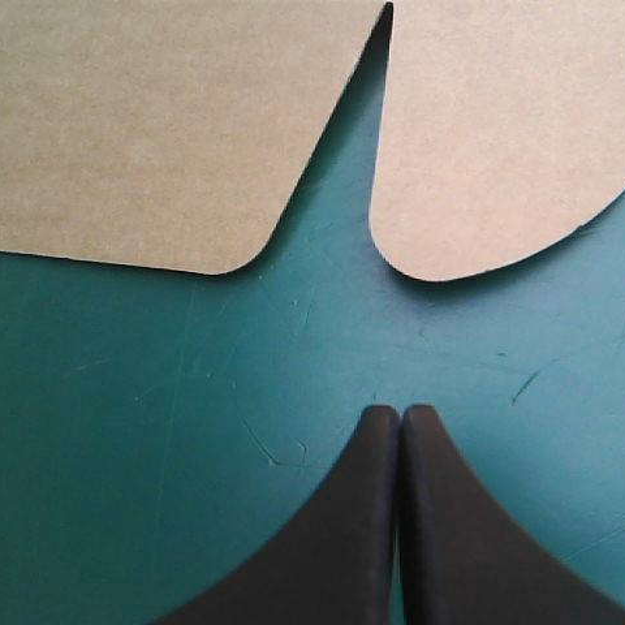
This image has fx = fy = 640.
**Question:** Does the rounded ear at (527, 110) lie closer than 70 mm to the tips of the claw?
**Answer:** Nope.

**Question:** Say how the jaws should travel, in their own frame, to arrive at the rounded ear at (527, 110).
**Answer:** 42 mm to the right; 52 mm up; 110 mm forward.

